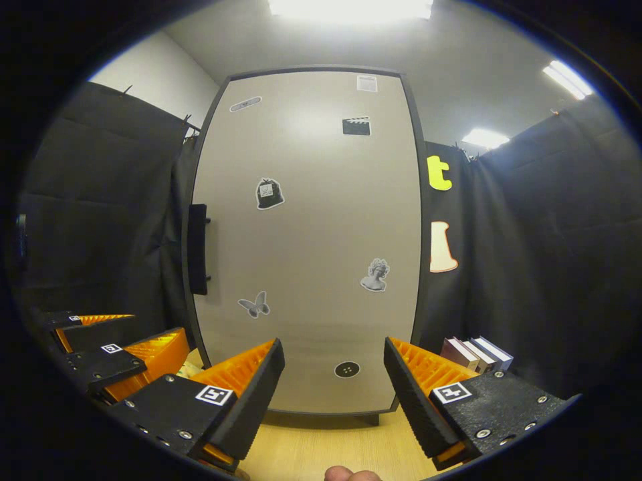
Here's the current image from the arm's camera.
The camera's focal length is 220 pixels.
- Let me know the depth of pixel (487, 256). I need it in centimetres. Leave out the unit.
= 76.8
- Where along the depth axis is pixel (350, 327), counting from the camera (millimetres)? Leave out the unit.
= 303
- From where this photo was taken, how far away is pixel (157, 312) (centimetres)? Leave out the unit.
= 74.3
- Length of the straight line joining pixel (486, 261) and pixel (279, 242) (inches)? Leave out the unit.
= 37.4
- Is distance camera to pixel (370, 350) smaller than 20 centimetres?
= no
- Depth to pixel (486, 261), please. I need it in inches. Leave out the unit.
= 30.3
